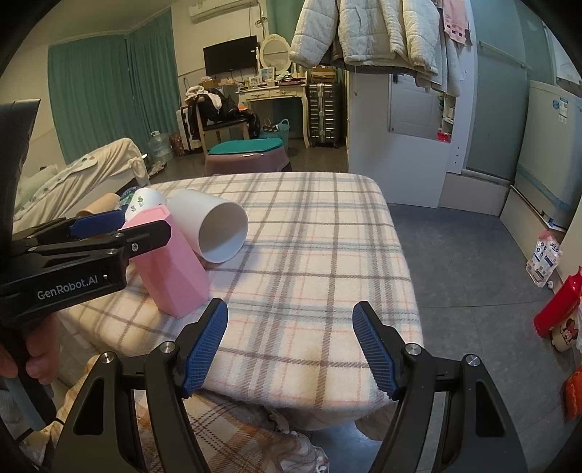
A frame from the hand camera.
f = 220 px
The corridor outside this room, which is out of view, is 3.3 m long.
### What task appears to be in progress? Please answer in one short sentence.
The gripper appears to be handling a pink object on the table.

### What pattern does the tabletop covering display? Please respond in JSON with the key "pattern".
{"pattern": "plaid"}

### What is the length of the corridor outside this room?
3.3 m

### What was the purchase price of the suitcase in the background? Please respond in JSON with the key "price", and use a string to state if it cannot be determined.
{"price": "cannot be determined from the photo"}

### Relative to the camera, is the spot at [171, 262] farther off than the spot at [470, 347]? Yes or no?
No

